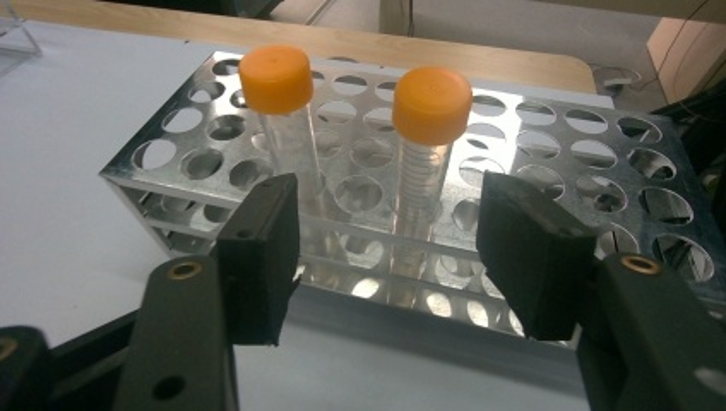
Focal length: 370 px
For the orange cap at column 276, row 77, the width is 1.9 centimeters.
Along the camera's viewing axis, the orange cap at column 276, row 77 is 10.1 centimeters out.
